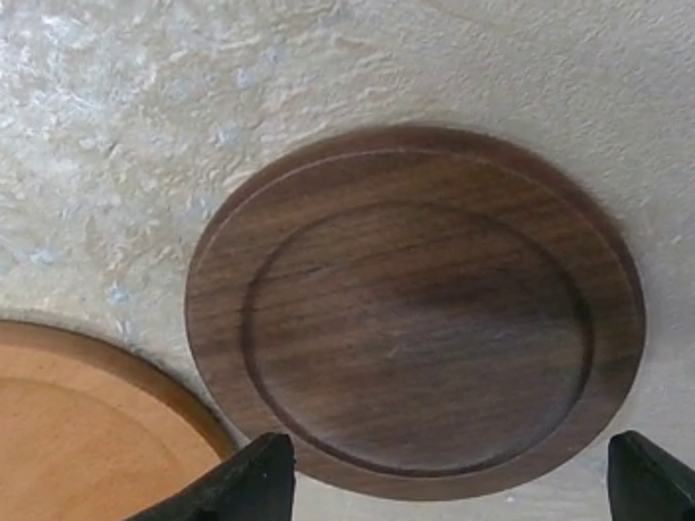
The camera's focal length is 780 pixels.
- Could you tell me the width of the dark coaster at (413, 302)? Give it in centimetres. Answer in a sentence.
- The real width of the dark coaster at (413, 302) is roughly 8.7 centimetres.
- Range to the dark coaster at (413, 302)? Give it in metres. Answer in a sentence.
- From where the picture was taken, the dark coaster at (413, 302) is about 0.147 metres away.
